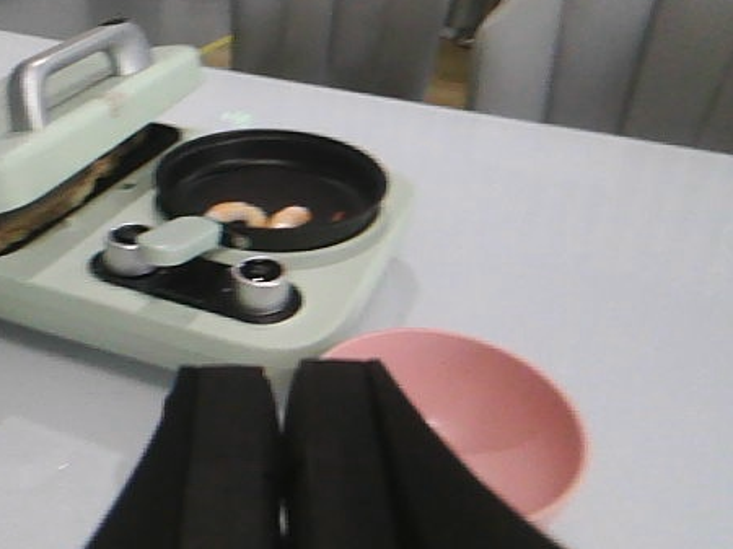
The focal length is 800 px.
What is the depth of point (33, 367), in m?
0.483
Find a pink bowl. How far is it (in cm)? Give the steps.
Position in the image: (500, 414)
Endpoints: (389, 331), (577, 479)
Apparent size = sqrt((577 - 389)**2 + (479 - 331)**2) = 239 px
True size ~ 11.4 cm
Depth = focal length * true size / apparent size = 800 * 11.4 / 239 = 38.2 cm
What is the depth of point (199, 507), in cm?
8.1
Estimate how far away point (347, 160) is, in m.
0.599
